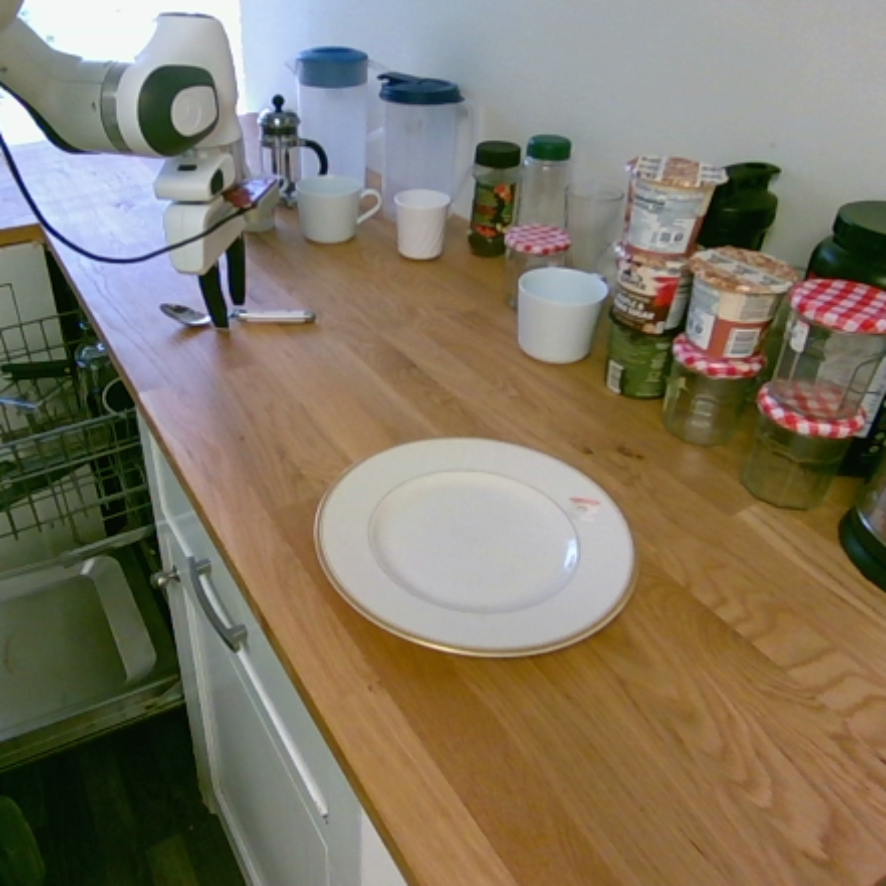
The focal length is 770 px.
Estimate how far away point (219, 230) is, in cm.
88.6
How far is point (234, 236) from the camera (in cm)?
92.7
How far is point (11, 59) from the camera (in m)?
0.705
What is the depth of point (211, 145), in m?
0.835
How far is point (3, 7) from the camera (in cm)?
57.0
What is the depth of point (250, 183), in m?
0.966
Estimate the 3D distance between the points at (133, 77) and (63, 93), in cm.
8.5
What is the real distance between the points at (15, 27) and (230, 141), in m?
0.231
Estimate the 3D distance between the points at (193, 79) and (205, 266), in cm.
19.3
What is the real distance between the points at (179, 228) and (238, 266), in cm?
16.4
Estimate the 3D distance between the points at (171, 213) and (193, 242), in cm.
3.8
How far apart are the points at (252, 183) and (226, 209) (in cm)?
8.6
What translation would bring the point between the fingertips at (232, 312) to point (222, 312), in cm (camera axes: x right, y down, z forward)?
-0.4, 0.6, -5.1
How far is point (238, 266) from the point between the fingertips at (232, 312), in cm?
6.0
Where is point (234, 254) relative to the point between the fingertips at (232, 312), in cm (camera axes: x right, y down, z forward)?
0.4, -7.3, -0.7
